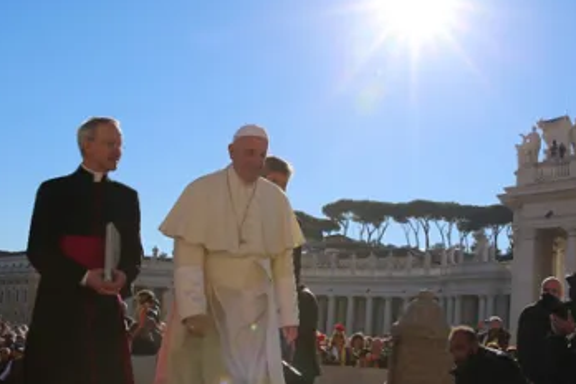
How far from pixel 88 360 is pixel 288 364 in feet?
7.35

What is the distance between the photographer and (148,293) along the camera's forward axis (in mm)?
13574

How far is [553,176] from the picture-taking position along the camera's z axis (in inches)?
1823

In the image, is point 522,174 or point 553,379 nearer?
point 553,379

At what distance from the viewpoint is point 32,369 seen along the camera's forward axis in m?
5.49

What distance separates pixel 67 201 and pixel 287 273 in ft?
4.59

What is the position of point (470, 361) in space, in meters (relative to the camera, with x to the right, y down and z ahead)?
(1.49, 1.38, 8.39)

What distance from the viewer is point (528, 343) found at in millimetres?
11403

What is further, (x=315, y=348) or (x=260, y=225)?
(x=315, y=348)

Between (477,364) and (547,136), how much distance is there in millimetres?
42747

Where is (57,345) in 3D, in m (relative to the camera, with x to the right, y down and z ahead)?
(-1.23, 0.81, 5.54)

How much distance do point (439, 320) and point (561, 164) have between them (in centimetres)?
3883

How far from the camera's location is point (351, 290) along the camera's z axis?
79.3 m

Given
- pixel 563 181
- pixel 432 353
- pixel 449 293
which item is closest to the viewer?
pixel 432 353

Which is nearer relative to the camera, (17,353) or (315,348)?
(315,348)

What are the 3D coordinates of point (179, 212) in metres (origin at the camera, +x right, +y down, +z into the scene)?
(-0.65, 0.13, 6.27)

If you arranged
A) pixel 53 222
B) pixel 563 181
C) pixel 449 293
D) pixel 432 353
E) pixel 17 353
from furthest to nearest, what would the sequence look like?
1. pixel 449 293
2. pixel 563 181
3. pixel 17 353
4. pixel 432 353
5. pixel 53 222

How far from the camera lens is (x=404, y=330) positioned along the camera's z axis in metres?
9.00

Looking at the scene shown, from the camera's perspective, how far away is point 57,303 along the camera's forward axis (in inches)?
222

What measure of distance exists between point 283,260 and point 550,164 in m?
42.1

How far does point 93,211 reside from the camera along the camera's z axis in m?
5.89

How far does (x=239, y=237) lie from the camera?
20.5 feet

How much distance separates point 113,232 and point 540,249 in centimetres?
4239
